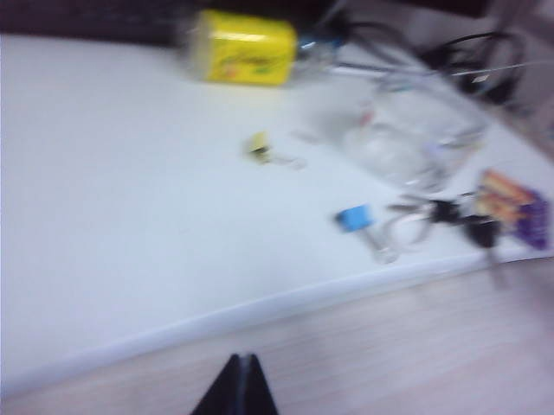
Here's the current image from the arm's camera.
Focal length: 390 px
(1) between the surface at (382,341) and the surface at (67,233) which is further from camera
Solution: The surface at (382,341).
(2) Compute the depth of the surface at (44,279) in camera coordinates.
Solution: 19.3 cm.
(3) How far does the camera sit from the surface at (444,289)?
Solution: 35.5 cm.
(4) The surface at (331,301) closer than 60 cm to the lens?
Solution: Yes.
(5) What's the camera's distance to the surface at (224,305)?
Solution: 20.9 cm.
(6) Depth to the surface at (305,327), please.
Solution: 28.3 cm.
